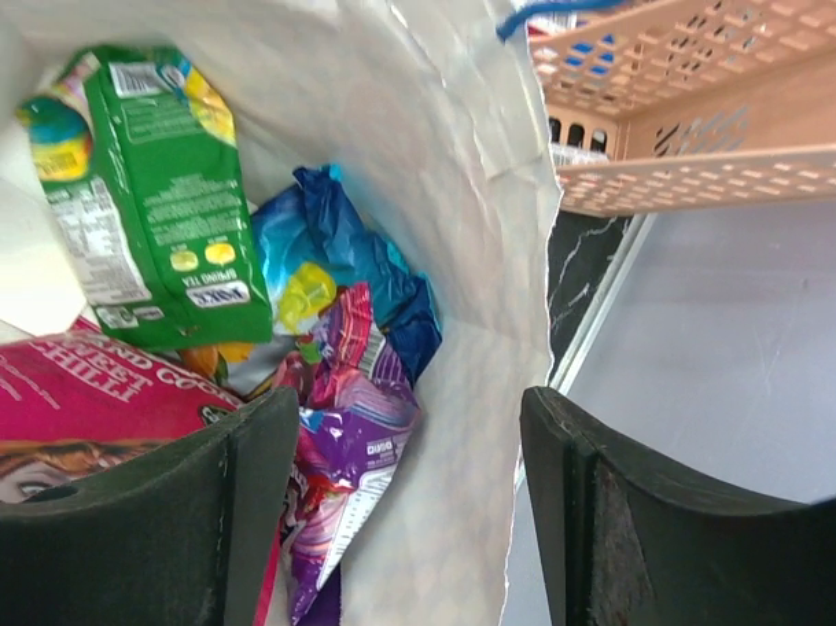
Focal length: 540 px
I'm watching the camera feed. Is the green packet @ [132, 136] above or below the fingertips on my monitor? above
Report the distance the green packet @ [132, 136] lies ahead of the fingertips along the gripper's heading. 19.3 centimeters
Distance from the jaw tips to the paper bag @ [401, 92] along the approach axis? 14.0 centimeters
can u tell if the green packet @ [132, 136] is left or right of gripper left
